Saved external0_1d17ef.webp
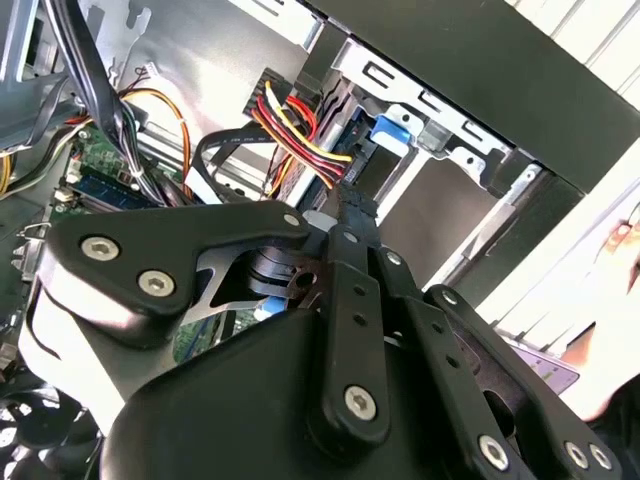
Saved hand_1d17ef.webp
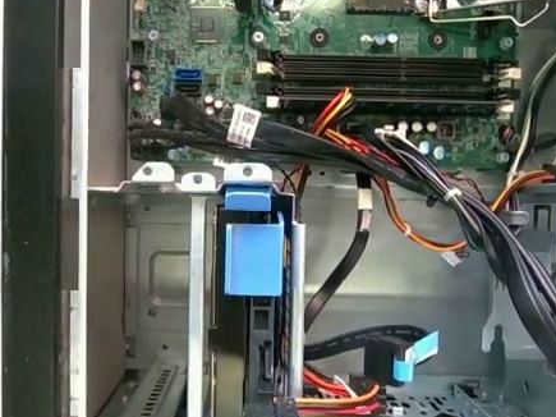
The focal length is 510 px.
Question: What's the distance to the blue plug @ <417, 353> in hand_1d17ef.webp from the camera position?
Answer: 6.4 in

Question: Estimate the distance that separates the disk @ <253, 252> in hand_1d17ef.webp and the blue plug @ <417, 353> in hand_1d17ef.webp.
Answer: 2.5 in

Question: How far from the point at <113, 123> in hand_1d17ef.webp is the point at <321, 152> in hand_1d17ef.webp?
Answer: 4.8 in

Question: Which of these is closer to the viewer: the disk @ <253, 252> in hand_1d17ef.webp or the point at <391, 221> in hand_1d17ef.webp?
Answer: the disk @ <253, 252> in hand_1d17ef.webp

